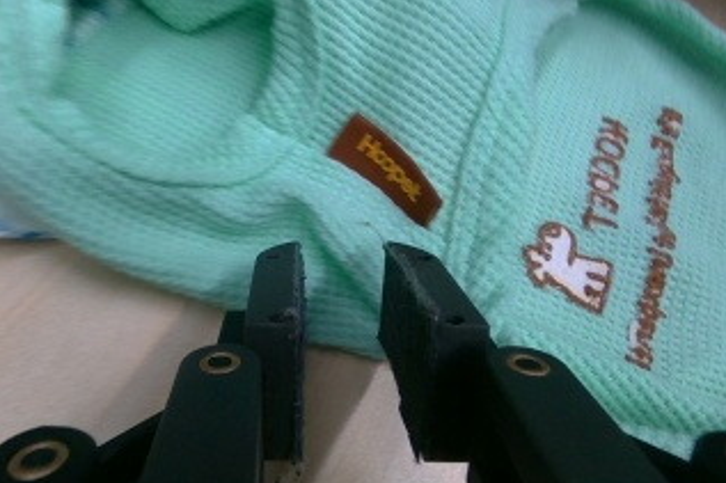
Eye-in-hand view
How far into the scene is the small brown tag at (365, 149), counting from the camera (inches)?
4.1 in
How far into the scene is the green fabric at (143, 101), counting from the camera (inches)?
4.3 in
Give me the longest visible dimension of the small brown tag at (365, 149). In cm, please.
2.6 cm
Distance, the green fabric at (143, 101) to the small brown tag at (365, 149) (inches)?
2.0 in
